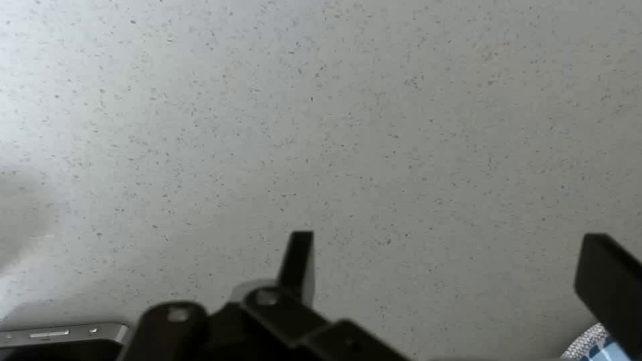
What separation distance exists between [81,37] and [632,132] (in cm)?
53.4

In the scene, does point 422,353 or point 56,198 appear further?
point 422,353

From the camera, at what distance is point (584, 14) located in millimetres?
443

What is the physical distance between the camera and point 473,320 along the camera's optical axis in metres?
0.584

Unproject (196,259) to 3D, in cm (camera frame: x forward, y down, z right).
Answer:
(53.1, 8.4, -13.2)

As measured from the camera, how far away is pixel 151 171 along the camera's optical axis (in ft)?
1.604

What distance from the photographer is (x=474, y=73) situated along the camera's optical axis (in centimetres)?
46.1

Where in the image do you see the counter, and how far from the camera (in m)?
(388, 131), 0.481 m

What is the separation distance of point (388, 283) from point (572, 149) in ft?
0.804

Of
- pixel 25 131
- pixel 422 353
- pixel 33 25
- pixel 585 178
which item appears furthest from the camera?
pixel 422 353

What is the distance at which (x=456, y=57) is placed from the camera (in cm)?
45.5

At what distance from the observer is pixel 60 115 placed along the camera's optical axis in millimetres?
463

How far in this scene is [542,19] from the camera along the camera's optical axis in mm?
443

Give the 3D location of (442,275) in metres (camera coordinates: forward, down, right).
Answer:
(0.555, 0.109, 0.140)

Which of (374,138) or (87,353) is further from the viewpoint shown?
(87,353)

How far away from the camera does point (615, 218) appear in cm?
53.4

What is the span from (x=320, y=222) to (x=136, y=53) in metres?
0.236

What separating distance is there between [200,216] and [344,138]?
0.167 meters
